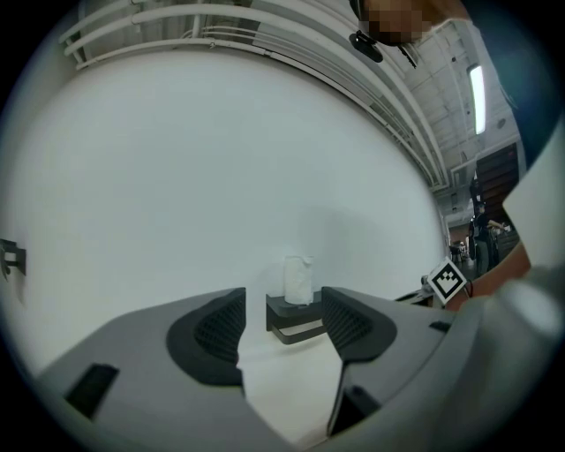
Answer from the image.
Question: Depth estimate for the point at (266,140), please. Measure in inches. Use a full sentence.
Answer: The distance between the lens and the point at (266,140) is 15.7 in.

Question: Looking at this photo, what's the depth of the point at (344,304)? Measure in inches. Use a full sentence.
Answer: The point at (344,304) appears at a camera distance of 2.5 in.

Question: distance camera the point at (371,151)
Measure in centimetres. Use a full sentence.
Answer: From where the picture was taken, the point at (371,151) is about 74.7 cm away.

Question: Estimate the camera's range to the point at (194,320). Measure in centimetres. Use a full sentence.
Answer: The point at (194,320) is at a depth of 4.2 cm.

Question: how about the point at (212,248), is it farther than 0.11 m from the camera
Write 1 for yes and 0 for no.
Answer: 1

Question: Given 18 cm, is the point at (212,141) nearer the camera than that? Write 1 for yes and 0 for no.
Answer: 0

